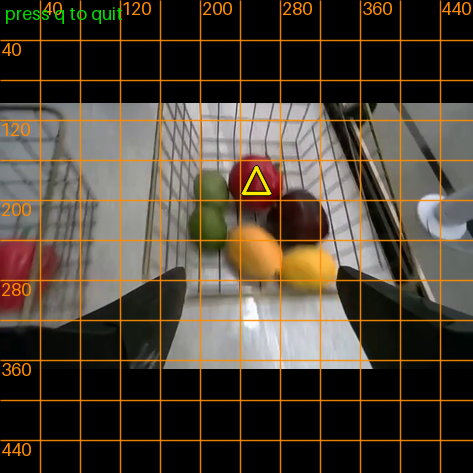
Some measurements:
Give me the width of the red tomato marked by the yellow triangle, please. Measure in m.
0.068m
